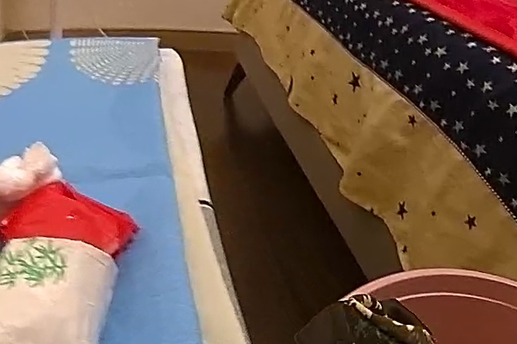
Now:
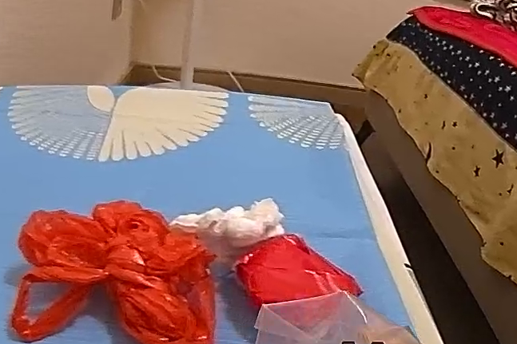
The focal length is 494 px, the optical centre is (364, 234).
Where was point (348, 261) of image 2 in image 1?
[133, 201]
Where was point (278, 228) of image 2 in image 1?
[53, 175]
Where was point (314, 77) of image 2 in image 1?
[188, 25]
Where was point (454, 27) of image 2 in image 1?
out of view
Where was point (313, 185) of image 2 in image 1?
[113, 123]
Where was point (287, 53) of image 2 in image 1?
[159, 2]
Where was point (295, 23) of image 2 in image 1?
out of view
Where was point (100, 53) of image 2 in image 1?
out of view
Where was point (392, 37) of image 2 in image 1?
out of view
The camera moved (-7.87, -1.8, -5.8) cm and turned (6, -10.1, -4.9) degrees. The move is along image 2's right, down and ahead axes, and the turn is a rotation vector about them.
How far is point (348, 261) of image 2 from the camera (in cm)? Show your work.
Same point in image 1: (133, 201)
Lens distortion: too large to triangulate
Estimated depth ≈ 35.6 cm
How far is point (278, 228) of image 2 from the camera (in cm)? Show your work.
Same point in image 1: (53, 175)
Lens distortion: too large to triangulate
Estimated depth ≈ 33.0 cm
